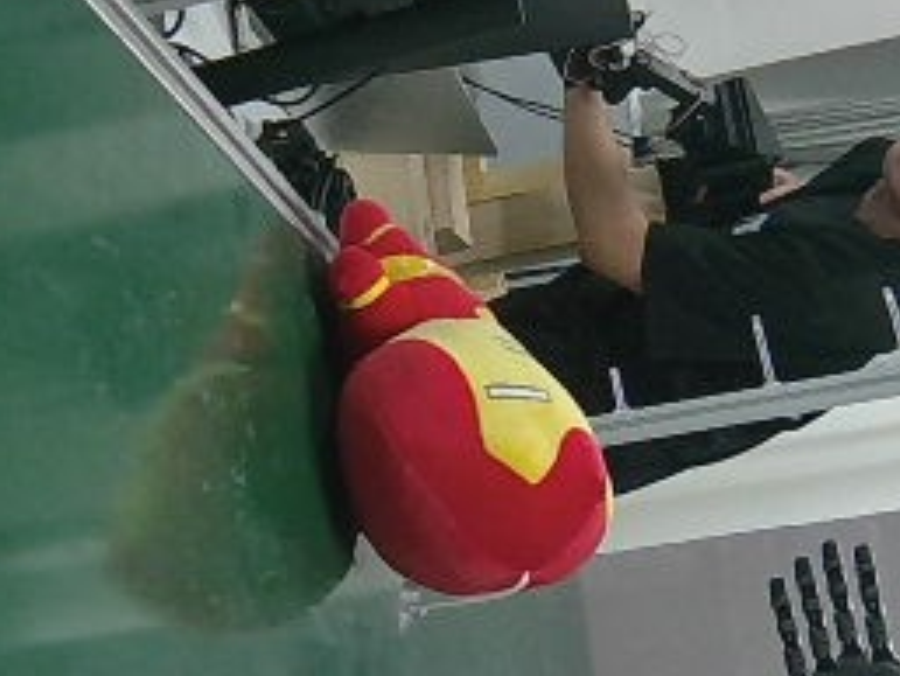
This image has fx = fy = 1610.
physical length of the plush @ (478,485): 6.1 inches
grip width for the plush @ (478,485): 4.0 inches
